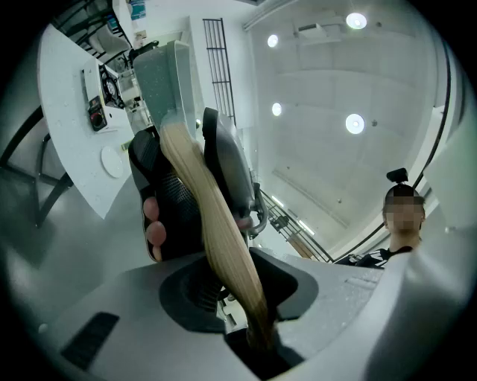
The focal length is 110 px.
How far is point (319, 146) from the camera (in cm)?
347.8
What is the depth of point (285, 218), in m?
4.218
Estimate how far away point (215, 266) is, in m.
0.076
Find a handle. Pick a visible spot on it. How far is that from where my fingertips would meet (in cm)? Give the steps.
Where the fingertips would meet: at (245, 244), depth ≈ 11.0 cm
Handle: at (227, 253), depth ≈ 7.6 cm
Forward = object depth - fingertip depth = 7.6 - 11.0 = -3.4 cm
Right of the fingertips ≈ -1.5 cm
Down from the fingertips ≈ -0.9 cm
Total distance = √(forward² + right² + down²) = √((-3.4)² + (-1.5)² + (-0.9)²) = 3.8 cm
